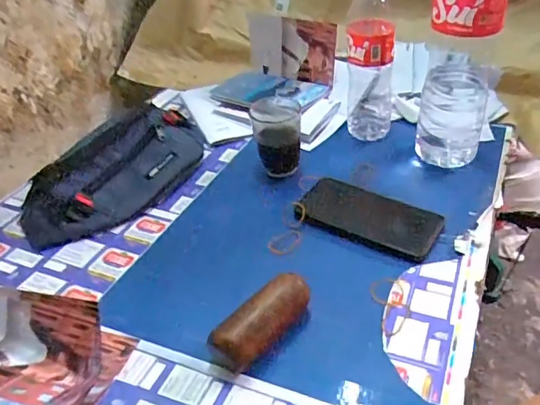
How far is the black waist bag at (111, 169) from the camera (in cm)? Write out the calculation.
Opposite edges: (24, 235), (192, 123)
Real size ≈ 25.6 cm
Apparent size = sqrt((192 - 24)^2 + (235 - 123)^2) = 202 px
Focal length ≈ 490 px
Distance = focal length * real size / apparent size = 490 * 25.6 / 202 = 62.1 cm
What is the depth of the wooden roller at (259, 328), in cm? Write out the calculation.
Opposite edges: (221, 358), (307, 284)
Real size ≈ 10.3 cm
Apparent size = sqrt((307 - 221)^2 + (358 - 284)^2) = 113 px
Distance = focal length * real size / apparent size = 490 * 10.3 / 113 = 44.7 cm
